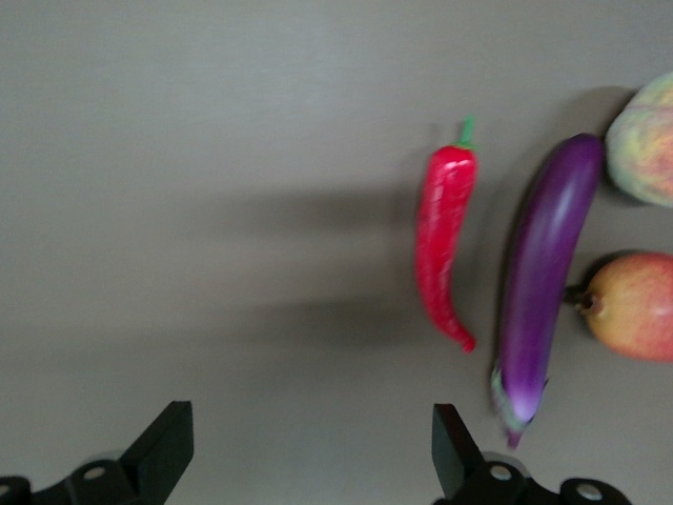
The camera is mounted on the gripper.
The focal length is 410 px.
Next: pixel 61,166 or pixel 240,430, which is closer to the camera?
pixel 61,166

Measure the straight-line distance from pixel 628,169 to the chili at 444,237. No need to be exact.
5 inches

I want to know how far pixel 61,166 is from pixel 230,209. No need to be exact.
5 inches

